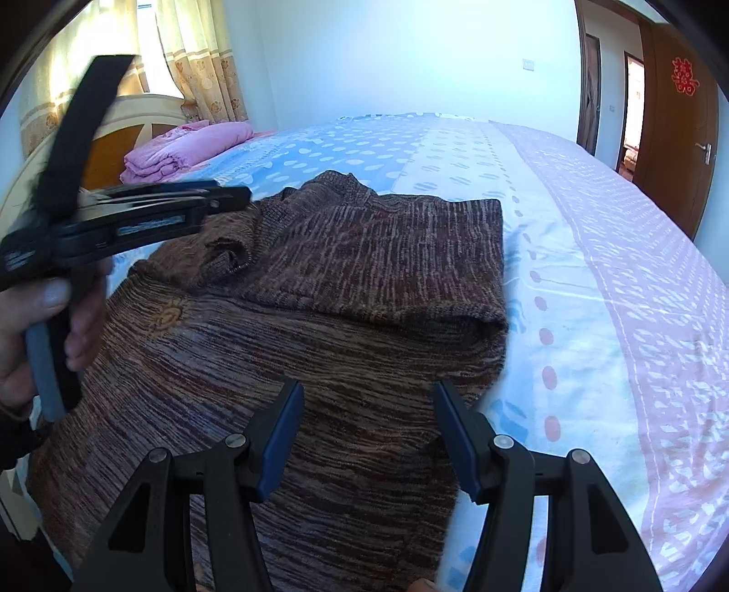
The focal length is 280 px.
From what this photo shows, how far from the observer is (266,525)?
0.302ft

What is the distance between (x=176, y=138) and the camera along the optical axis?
0.89m

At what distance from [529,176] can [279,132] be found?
1.18 m

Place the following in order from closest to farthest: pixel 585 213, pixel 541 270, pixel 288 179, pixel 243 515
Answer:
pixel 243 515, pixel 541 270, pixel 585 213, pixel 288 179

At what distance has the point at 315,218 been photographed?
268 millimetres

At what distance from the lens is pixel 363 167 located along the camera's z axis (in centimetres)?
40.6

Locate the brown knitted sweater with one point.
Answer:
(347, 291)

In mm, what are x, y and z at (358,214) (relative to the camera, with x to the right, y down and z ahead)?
(-9, -99, 264)

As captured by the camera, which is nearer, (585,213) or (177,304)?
(177,304)

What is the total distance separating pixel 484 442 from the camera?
0.237 feet

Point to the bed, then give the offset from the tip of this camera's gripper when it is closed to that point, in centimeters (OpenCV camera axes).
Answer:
[592, 273], offset (20.4, -7.3, 6.2)

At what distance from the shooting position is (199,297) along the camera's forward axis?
213 millimetres

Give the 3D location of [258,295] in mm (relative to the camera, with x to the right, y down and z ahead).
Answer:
(-81, -14, 195)

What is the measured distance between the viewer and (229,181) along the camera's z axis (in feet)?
1.60

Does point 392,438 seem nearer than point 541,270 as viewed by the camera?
Yes

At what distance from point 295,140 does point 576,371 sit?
2.785 ft

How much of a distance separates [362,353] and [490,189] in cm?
30.0

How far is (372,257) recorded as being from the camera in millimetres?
212

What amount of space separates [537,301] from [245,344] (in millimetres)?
204
